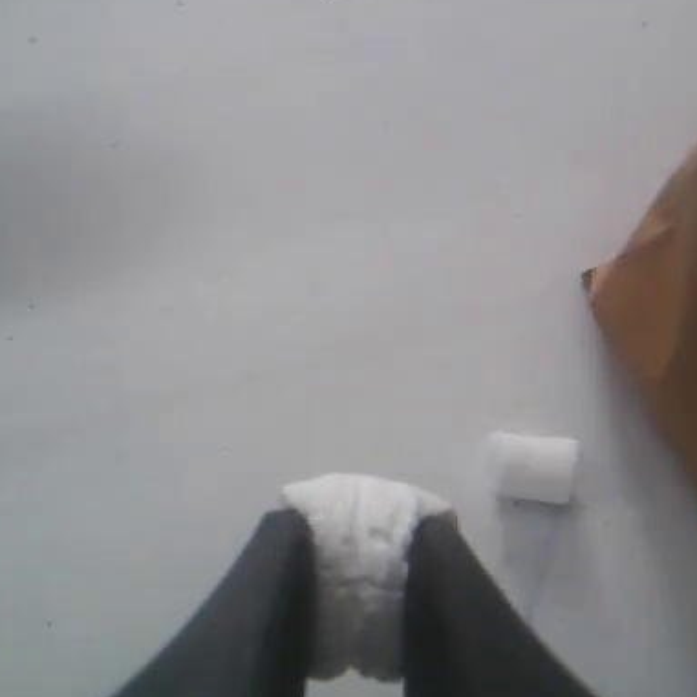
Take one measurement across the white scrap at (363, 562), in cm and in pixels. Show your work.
Actual size ≈ 2.6 cm
Opposite edges: (360, 673), (366, 475)
Size in pixels = √((366 − 360)² + (673 − 475)²) = 198 px
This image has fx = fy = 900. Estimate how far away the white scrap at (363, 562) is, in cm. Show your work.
Distance = focal length × actual size / size in pixels = 900 × 2.6 / 198 = 11.8 cm
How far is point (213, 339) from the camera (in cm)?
31.7
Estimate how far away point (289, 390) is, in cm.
31.4
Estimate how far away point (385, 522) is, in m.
0.121
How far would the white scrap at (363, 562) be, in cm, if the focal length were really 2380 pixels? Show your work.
Distance = focal length × actual size / size in pixels = 2380 × 2.6 / 198 = 31.3 cm
